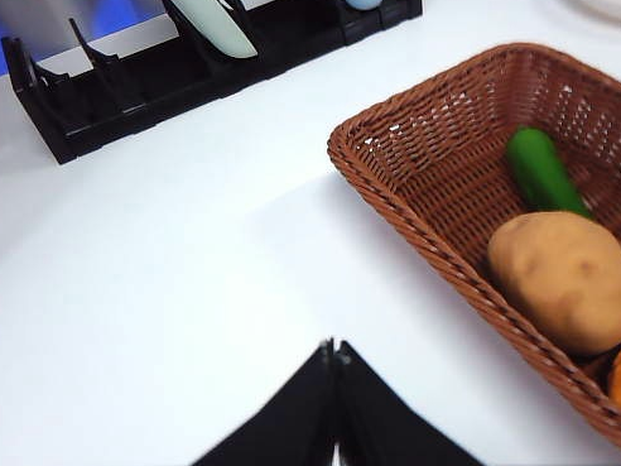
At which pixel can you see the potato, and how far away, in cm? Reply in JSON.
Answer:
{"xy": [569, 280], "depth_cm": 28.3}

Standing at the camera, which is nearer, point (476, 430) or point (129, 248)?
point (476, 430)

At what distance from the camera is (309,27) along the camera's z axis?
590mm

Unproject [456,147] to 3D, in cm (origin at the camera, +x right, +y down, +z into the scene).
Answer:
(11.0, -6.5, 42.9)

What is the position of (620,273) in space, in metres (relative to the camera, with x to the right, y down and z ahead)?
(0.155, 0.020, 0.282)

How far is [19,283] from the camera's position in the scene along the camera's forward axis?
1.432ft

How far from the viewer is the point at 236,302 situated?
15.34 inches

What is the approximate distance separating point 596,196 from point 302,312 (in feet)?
0.699

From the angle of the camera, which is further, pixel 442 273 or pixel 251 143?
pixel 251 143

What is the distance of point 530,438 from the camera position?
0.963ft

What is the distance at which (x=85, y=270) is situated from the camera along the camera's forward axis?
0.435m

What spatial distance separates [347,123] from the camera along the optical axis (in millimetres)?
382

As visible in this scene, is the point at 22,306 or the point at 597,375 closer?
the point at 597,375

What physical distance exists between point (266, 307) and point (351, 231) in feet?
0.276

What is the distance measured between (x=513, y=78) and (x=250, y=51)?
0.805ft

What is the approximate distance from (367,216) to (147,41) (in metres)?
0.401

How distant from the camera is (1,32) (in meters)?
0.656

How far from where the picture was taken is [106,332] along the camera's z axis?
0.391 metres
